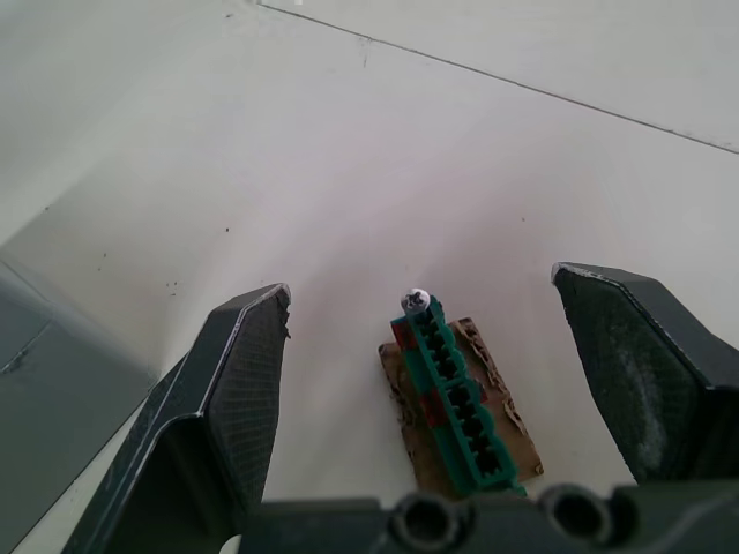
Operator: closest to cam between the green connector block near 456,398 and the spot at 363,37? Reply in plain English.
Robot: Checking the green connector block near 456,398 against the spot at 363,37, the one with less depth is the green connector block near 456,398.
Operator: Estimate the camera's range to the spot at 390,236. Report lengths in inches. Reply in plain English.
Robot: From the lens, the spot at 390,236 is about 5.1 inches away.
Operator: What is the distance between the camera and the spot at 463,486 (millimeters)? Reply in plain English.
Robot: The z-distance from the camera to the spot at 463,486 is 85 millimeters.
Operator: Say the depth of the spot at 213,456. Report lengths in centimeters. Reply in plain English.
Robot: From where the picture was taken, the spot at 213,456 is about 6.1 centimeters away.
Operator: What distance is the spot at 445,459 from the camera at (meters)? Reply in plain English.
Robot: Looking through the camera, the spot at 445,459 is about 0.091 meters away.
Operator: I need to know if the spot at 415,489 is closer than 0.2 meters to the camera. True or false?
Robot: true
